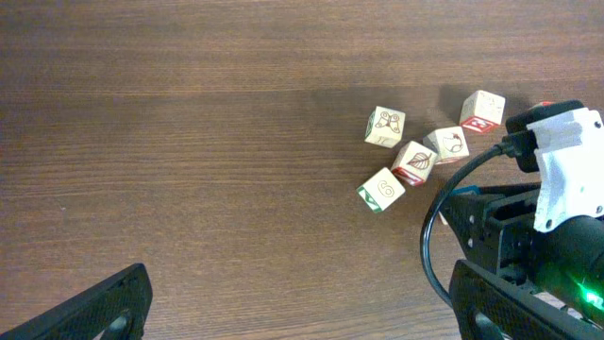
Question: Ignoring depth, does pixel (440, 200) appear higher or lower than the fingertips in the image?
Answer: In the image, pixel (440, 200) appears higher than the fingertips.

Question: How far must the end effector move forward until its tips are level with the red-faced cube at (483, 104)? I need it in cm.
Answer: Still 24.4 centimetres.

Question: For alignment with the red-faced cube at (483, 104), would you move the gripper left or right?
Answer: Right, I think.

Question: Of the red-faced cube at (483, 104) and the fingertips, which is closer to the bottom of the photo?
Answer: The fingertips are nearer the bottom of the photo than the red-faced cube at (483, 104).

